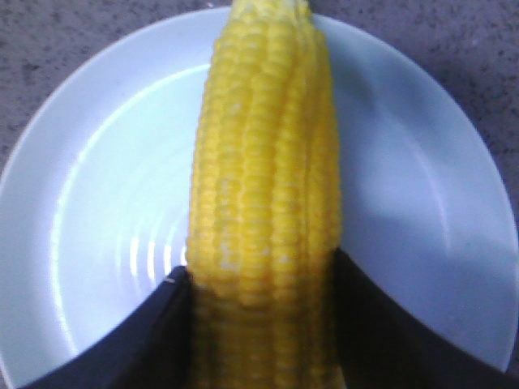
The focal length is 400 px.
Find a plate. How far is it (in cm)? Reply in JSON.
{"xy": [96, 178], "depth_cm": 16.7}
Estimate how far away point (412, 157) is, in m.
0.146
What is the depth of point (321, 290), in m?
0.094
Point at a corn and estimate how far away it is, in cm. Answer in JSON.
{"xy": [265, 210], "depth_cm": 10.2}
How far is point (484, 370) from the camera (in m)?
0.063
